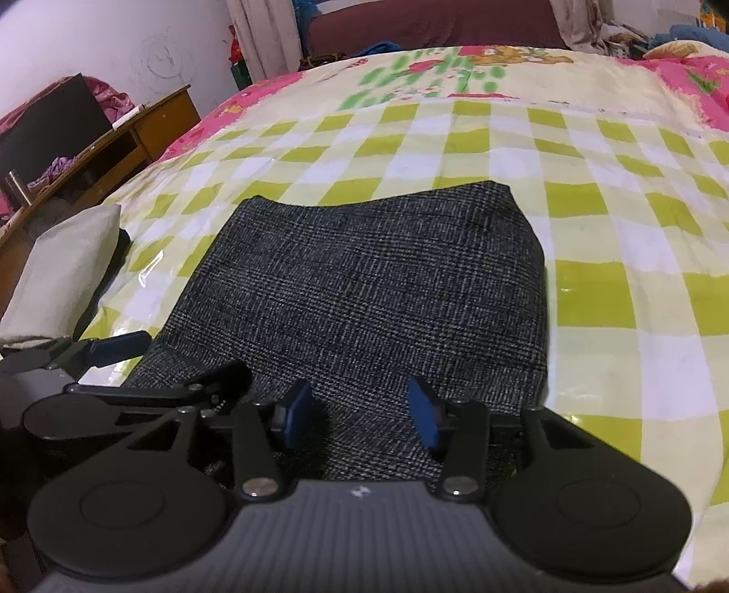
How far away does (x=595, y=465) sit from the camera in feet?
0.18

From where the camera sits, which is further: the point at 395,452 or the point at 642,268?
the point at 642,268

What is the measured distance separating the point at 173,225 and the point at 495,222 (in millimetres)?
402

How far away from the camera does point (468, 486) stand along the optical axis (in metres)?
0.06

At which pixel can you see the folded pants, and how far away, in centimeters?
(365,292), 18.5 centimeters

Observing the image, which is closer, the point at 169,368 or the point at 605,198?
the point at 169,368

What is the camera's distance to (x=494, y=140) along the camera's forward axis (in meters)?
0.34

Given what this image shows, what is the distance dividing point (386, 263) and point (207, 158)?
1.562 feet

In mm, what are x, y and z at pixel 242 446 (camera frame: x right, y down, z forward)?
(-27, 31, 69)

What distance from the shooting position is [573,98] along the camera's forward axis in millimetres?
405

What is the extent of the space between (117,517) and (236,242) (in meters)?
0.20

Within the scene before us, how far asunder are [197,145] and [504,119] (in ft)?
2.31

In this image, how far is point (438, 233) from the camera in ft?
0.60

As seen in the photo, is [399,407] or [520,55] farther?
[520,55]

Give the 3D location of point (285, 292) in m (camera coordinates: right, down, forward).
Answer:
(-0.045, -0.010, 0.194)

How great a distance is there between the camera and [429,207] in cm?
19.3

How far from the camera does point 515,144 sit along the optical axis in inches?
12.88

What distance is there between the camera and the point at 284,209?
0.23 meters
